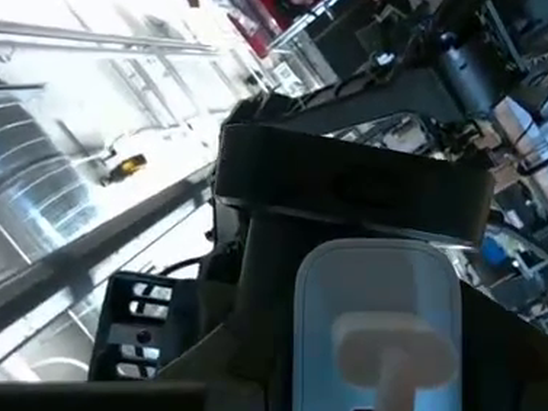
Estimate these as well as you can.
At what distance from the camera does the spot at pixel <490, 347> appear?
0.078 m
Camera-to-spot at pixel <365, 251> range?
0.085 m
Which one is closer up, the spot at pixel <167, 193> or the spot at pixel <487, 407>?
the spot at pixel <487, 407>
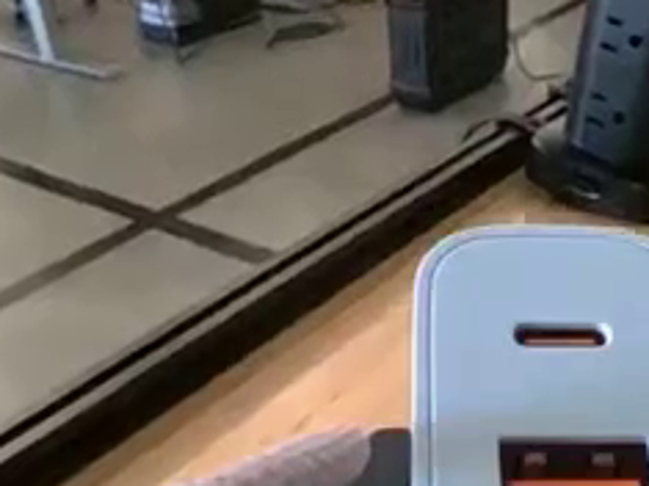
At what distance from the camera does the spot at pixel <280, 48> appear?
3.420 m
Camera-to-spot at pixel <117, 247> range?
2.200 m
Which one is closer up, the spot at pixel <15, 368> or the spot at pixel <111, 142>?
the spot at pixel <15, 368>
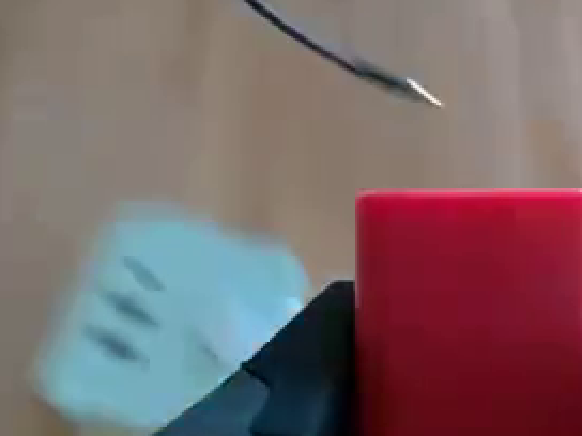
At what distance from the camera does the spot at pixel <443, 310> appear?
0.082 m
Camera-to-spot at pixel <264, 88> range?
0.376 m
